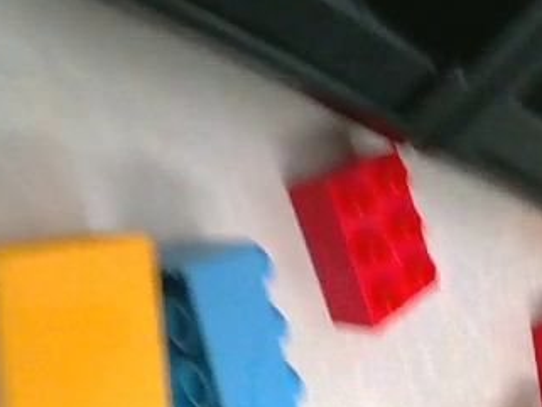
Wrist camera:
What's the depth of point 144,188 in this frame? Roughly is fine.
17 centimeters
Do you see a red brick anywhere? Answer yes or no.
yes
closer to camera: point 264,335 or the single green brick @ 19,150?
no single green brick in view
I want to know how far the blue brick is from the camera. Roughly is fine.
15 centimeters
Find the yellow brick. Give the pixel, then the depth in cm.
63,343, 13 centimeters
